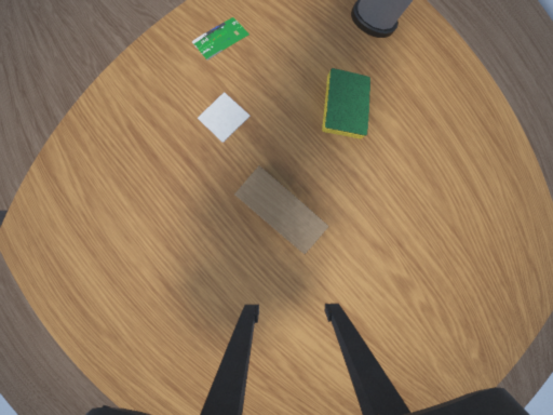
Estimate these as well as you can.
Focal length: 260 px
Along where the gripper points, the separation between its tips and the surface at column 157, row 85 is 242 millimeters.
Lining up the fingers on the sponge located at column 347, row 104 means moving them 94 millimeters to the right and 190 millimeters up.
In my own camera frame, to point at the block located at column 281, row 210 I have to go up.
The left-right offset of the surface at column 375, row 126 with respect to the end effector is 149 millimeters to the right.
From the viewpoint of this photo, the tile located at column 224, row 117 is 368 millimeters away.
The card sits 421 millimeters from the gripper's fingertips.
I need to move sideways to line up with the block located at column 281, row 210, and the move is 3 millimeters to the left.
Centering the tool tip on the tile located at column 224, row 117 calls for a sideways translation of 89 millimeters to the left.
